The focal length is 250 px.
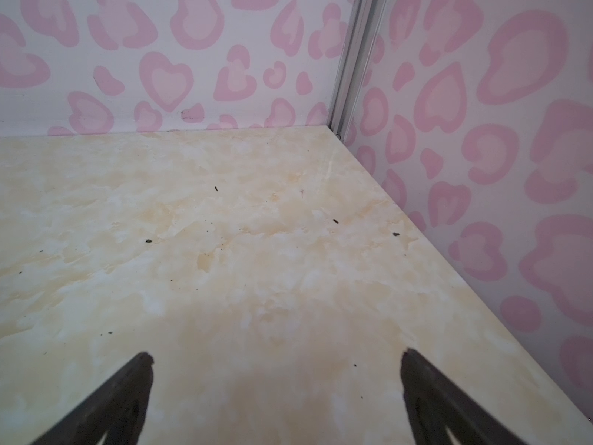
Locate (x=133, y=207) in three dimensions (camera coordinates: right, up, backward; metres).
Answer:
(-0.174, 0.015, -0.251)

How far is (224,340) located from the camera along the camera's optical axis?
0.589 ft

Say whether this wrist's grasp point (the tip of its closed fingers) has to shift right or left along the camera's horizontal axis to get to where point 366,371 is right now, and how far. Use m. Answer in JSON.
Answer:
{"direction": "right", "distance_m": 0.059}

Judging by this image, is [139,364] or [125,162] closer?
[139,364]

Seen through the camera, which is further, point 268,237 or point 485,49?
point 485,49

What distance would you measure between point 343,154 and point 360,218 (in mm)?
138

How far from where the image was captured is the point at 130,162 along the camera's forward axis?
301 mm

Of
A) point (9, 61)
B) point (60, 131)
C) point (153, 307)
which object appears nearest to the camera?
point (153, 307)

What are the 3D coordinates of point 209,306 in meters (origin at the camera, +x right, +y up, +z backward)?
(-0.071, -0.063, -0.194)

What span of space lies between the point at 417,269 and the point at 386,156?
0.703ft

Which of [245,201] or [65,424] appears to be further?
[245,201]

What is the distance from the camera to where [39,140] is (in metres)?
0.300

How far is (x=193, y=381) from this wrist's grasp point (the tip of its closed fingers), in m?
0.099

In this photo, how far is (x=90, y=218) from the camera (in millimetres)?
231

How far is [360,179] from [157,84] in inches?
12.76

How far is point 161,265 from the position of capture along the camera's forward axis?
211mm

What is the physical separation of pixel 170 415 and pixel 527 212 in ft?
1.133

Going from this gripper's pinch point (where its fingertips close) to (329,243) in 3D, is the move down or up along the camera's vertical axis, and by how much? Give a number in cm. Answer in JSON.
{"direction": "up", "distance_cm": 3.0}

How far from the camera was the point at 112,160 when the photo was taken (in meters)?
0.297

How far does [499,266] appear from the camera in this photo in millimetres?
292

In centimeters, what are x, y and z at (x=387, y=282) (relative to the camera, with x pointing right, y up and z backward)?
(8.4, -5.3, -24.3)

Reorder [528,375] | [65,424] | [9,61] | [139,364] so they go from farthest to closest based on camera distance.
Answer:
1. [9,61]
2. [528,375]
3. [139,364]
4. [65,424]

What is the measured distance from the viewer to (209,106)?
40.0 cm

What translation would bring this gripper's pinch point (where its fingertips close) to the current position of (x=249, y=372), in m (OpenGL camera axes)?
(-0.023, -0.046, -0.075)

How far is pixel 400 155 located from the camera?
15.48 inches

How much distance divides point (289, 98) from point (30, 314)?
1.395ft

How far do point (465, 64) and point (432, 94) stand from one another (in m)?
0.043
